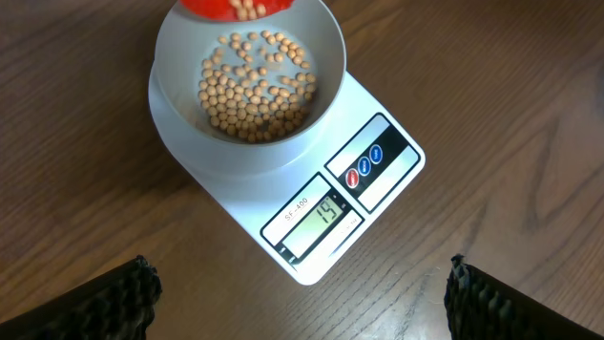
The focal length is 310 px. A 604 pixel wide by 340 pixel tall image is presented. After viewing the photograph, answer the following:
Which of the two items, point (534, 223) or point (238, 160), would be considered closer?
point (238, 160)

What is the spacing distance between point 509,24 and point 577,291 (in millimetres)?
260

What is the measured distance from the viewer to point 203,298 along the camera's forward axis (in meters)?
0.249

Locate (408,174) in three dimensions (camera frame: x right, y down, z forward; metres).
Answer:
(0.091, 0.004, 0.263)

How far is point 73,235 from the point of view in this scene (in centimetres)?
25.0

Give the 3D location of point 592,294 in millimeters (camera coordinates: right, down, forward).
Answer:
(256, 110, 269)

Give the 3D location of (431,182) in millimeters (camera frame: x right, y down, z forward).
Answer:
(116, 12, 276)

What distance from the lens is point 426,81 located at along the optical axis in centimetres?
29.2

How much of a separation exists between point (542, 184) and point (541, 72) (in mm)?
113

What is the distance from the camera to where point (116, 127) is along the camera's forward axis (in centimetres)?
26.7

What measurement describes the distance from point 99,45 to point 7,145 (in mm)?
114

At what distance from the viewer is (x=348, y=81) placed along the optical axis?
0.263m

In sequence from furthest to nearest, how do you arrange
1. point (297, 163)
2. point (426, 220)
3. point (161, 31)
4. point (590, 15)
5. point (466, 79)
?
point (590, 15) → point (466, 79) → point (426, 220) → point (297, 163) → point (161, 31)

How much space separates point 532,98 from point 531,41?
0.061 m

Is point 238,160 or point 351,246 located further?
point 351,246

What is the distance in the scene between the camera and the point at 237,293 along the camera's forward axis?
25.1 cm

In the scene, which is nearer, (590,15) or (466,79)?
(466,79)

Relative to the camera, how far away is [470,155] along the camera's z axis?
283 mm

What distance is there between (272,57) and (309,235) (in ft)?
0.462

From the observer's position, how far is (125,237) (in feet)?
0.829

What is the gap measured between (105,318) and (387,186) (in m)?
0.220

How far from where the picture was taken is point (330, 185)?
0.823 feet

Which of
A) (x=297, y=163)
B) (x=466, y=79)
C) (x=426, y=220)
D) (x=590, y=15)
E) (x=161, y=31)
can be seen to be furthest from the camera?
(x=590, y=15)
